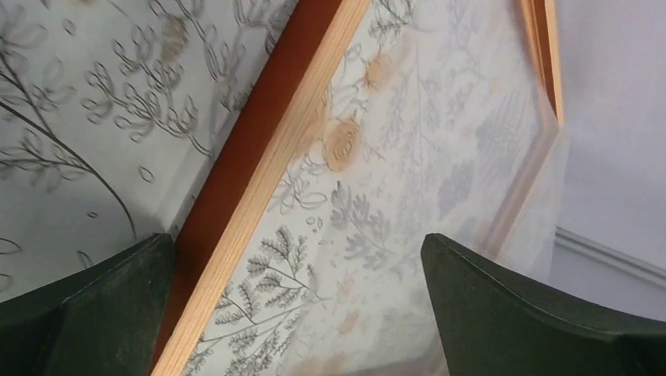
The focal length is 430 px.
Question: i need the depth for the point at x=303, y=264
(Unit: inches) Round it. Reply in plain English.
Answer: It's 9 inches away.

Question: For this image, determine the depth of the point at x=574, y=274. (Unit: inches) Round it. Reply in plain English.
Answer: It's about 37 inches away.

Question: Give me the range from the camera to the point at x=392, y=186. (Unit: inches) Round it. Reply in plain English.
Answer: Roughly 11 inches from the viewpoint.

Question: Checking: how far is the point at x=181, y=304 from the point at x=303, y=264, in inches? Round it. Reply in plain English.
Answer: Just about 3 inches.

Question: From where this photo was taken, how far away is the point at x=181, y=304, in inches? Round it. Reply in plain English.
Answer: Estimated at 6 inches.

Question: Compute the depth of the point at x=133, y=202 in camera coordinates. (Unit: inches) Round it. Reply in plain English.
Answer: I'd estimate 5 inches.

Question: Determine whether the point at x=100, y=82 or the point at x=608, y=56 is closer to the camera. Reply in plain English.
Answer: the point at x=100, y=82

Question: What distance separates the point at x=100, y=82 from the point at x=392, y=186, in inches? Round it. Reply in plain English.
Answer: It's about 7 inches.

